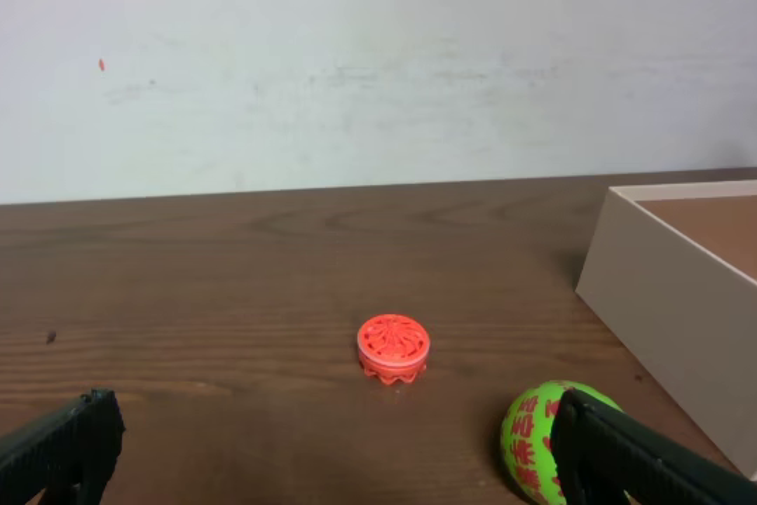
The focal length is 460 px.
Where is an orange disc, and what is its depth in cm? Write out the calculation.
Location: (391, 337)
Endpoints: (359, 349), (428, 349)
Size in pixels = 428 − 359 = 69 px
Real size ≈ 4.9 cm
Distance = focal length × real size / size in pixels = 460 × 4.9 / 69 = 32.7 cm
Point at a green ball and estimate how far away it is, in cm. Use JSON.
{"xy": [529, 418], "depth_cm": 23.2}
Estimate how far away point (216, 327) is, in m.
0.38
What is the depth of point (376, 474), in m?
0.27
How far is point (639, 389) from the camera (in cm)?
31.6
